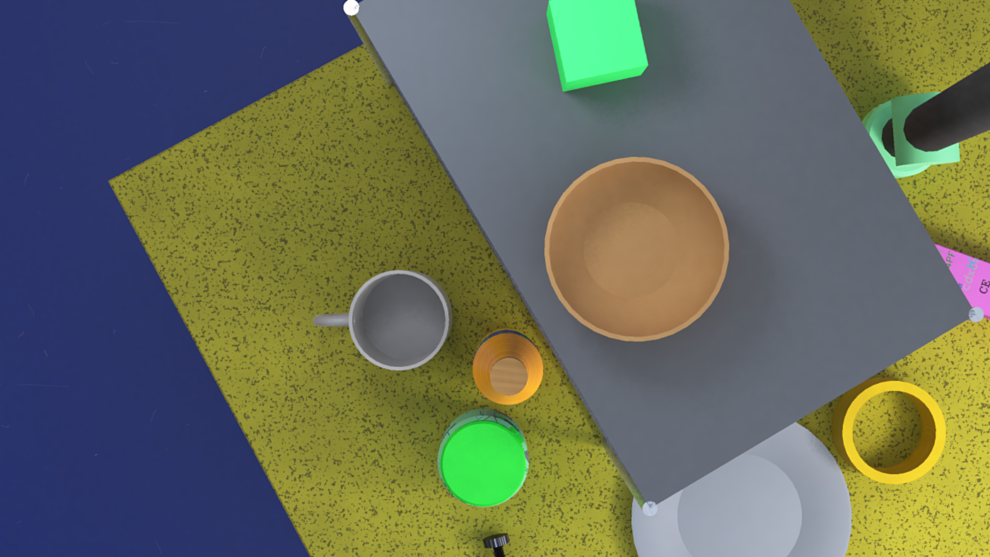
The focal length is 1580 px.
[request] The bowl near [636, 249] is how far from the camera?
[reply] The depth is 106.1cm.
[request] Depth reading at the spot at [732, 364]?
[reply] Its depth is about 106.6cm.
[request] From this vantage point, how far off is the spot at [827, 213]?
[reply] Roughly 106.5cm from the viewpoint.
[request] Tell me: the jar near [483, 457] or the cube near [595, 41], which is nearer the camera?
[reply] That would be the cube.
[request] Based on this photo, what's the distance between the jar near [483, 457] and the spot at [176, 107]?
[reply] The distance is about 97.7cm.
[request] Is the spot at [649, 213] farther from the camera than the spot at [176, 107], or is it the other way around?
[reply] The spot at [176, 107], it's more distant.
